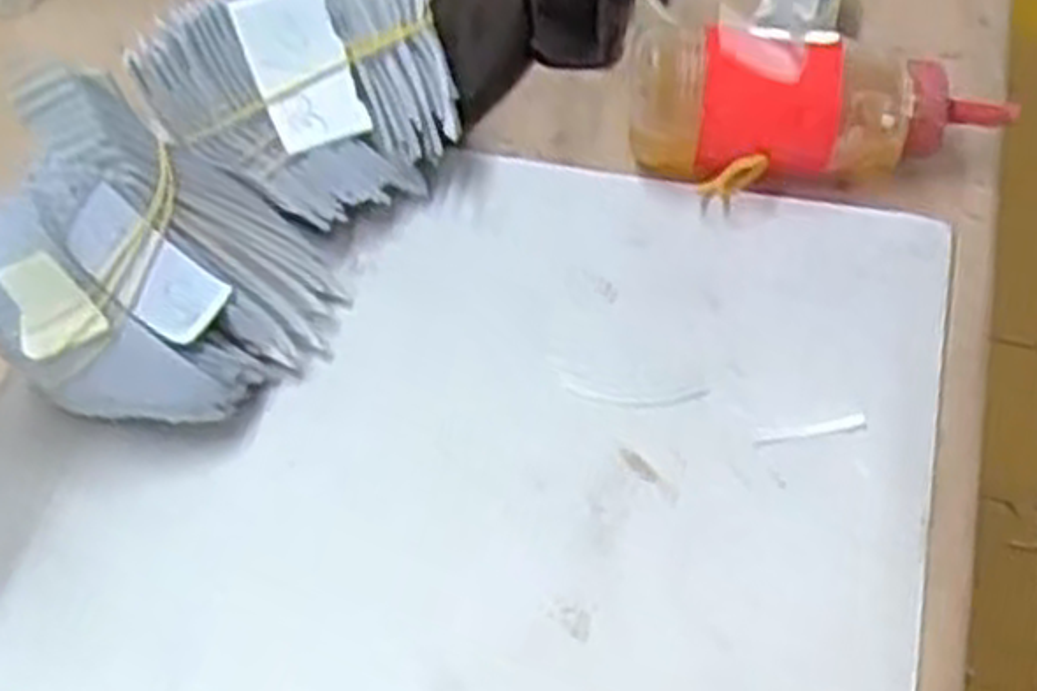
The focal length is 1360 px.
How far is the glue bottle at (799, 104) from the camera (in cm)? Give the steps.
Edge pixels: (632, 99), (1017, 111)
True size ≈ 13.9 cm
Size in the image = √((1017 − 632)² + (111 − 99)²) = 385 px
Distance = focal length × true size ÷ size in the image = 1360 × 13.9 ÷ 385 = 49.1 cm
